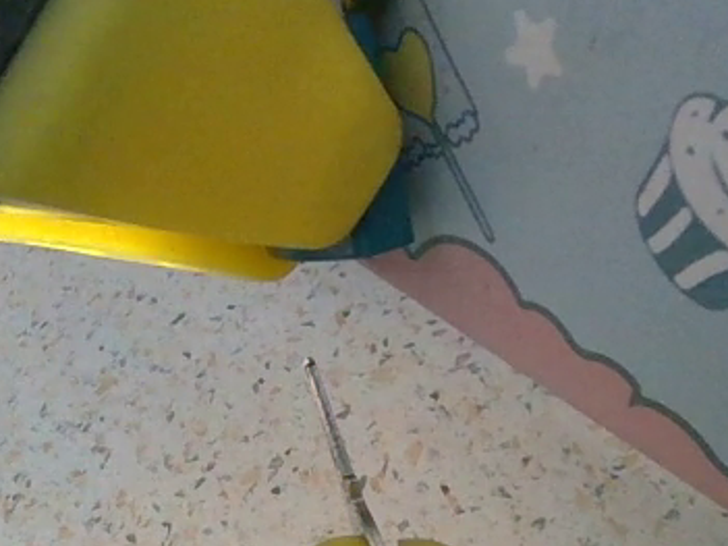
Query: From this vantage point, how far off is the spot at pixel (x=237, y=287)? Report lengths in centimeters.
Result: 20.8 cm
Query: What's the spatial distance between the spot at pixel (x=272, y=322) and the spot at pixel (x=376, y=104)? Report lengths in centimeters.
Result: 12.1 cm
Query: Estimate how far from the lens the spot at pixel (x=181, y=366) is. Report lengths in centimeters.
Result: 20.0 cm
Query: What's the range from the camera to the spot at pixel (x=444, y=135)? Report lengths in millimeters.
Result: 85 mm
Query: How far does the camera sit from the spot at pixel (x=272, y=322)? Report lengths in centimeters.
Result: 19.7 cm
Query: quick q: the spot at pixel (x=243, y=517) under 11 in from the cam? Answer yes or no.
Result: Yes
